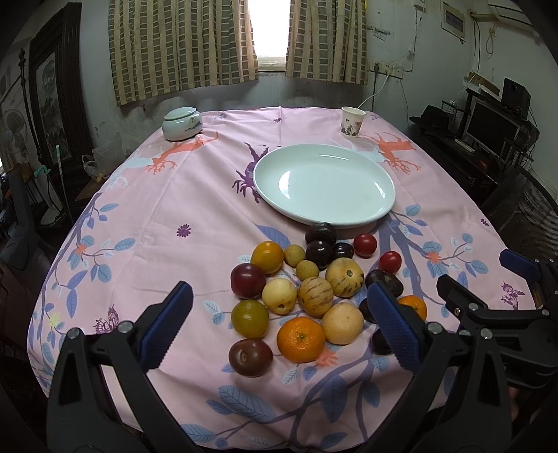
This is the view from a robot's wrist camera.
The estimated width of the fruit is 3.9 cm.
The distance from the camera to the fruit is 20.3 cm.
Between the fruit at (307, 293) and the white plate at (324, 184), the distance is 23.9 cm.
